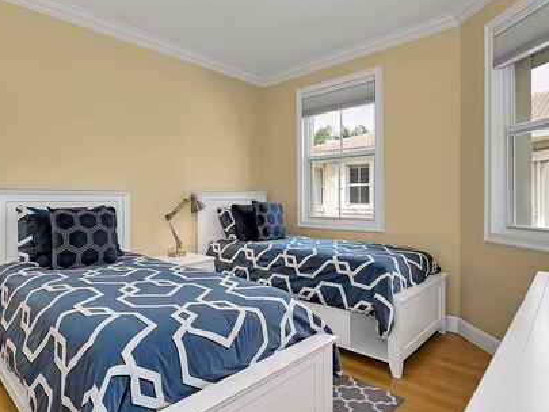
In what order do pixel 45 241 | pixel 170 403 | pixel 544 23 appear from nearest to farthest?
pixel 170 403
pixel 45 241
pixel 544 23

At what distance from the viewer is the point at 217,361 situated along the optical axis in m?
1.35

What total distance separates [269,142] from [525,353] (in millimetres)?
4065

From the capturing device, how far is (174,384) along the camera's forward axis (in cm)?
121

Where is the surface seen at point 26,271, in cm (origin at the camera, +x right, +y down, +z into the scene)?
(-147, 39, 201)

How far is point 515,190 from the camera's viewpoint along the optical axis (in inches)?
118

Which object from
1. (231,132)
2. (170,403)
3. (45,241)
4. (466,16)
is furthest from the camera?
(231,132)

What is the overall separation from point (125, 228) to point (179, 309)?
191cm

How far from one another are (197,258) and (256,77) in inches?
96.1

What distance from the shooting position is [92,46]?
9.61 ft

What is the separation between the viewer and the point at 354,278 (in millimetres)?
2628

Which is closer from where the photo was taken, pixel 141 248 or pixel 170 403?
pixel 170 403

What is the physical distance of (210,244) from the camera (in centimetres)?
373

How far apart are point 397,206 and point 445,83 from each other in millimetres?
1118

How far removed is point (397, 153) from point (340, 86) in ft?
3.20

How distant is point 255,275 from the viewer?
320 centimetres

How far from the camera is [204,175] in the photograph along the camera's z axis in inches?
154

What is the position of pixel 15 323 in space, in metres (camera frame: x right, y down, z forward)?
(-1.22, 0.56, 1.60)

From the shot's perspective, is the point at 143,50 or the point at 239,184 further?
the point at 239,184

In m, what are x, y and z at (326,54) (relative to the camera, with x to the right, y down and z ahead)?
(0.51, -1.59, 4.03)

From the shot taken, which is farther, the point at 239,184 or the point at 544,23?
the point at 239,184

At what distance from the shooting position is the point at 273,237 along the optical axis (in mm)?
3673

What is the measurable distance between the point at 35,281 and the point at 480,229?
10.2 ft
